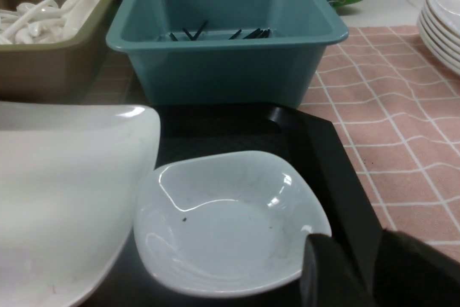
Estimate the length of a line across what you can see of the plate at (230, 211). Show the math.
Real size ≈ 13.0 cm
Edges: (136, 242), (322, 208)
Apparent size = √((322 − 136)² + (242 − 208)²) = 189 px
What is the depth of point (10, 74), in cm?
39.0
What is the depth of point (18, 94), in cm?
41.5
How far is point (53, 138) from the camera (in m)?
0.393
